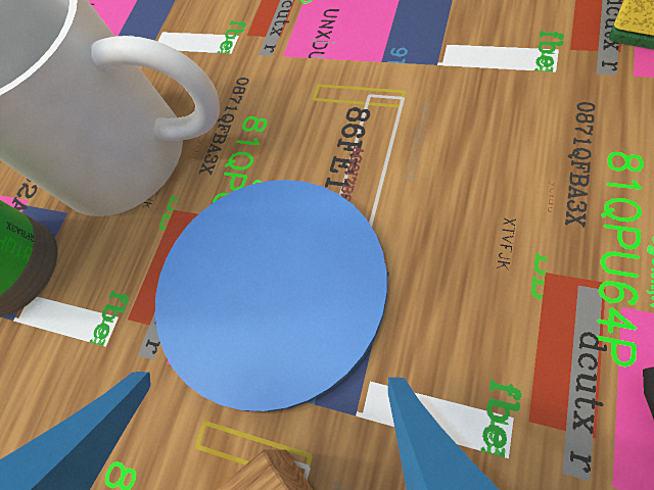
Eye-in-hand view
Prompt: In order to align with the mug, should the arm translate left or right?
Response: left

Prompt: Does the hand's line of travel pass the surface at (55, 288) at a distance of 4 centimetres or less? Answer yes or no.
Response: No

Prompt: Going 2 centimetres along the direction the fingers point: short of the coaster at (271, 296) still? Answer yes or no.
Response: Yes

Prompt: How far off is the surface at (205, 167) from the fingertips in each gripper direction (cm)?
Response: 4.0 left; 6.0 up; 9.4 forward

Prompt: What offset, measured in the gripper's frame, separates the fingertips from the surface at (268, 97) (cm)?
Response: 1.1 left; 9.4 up; 11.1 forward

